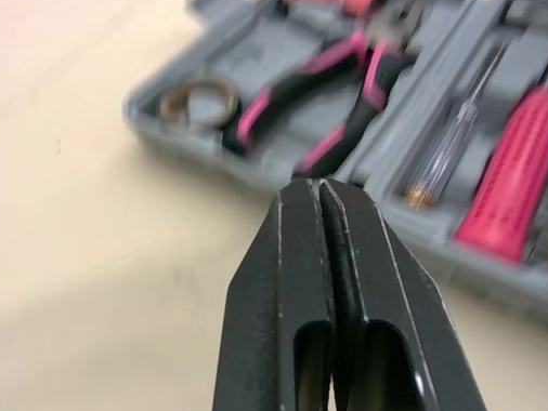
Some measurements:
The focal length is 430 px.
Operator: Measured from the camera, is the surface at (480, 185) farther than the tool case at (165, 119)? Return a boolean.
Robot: false
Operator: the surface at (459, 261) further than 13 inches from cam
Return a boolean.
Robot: false
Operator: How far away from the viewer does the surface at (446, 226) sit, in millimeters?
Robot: 156
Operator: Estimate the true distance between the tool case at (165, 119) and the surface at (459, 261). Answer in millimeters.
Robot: 156
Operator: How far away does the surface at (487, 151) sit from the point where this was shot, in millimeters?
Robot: 182
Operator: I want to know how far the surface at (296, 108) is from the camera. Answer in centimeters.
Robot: 21.7
